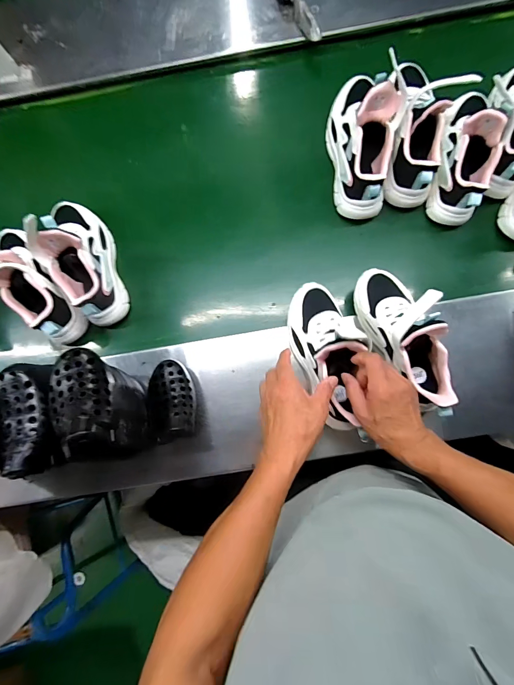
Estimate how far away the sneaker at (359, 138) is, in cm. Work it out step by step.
Edges: (384, 73), (351, 221)
Physical size across the view ≈ 26.1 cm
Apparent size = √((384 - 351)² + (221 - 73)²) = 152 px
Focal length ≈ 340 px
Depth = focal length × physical size / apparent size = 340 × 26.1 / 152 = 58.4 cm
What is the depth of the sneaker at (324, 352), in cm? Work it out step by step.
Edges: (294, 294), (367, 440)
Physical size across the view ≈ 25.6 cm
Apparent size = √((367 - 294)² + (440 - 294)²) = 163 px
Depth = focal length × physical size / apparent size = 340 × 25.6 / 163 = 53.4 cm
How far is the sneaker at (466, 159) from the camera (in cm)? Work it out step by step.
Edges: (480, 93), (452, 226)
Physical size across the view ≈ 23.5 cm
Apparent size = √((480 - 452)² + (226 - 93)²) = 136 px
Depth = focal length × physical size / apparent size = 340 × 23.5 / 136 = 58.8 cm
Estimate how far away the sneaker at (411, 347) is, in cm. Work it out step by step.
Edges: (364, 272), (456, 404)
Physical size across the view ≈ 24.0 cm
Apparent size = √((456 - 364)² + (404 - 272)²) = 161 px
Depth = focal length × physical size / apparent size = 340 × 24.0 / 161 = 50.7 cm
